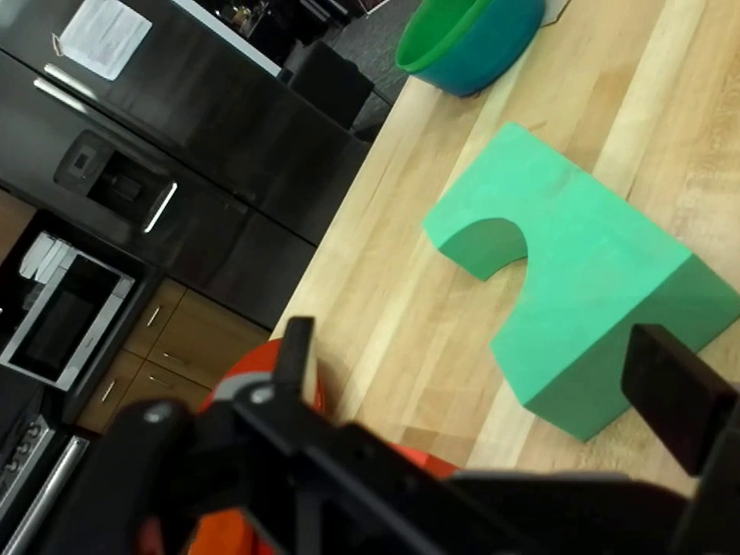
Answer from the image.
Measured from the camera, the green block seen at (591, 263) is 0.2 meters away.
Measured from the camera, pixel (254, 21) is 4.8 meters away.
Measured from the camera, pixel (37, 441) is 1.9 meters away.
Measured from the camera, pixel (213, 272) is 2.0 meters away.
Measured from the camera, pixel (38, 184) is 1.7 meters away.
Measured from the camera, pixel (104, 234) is 1.8 meters away.
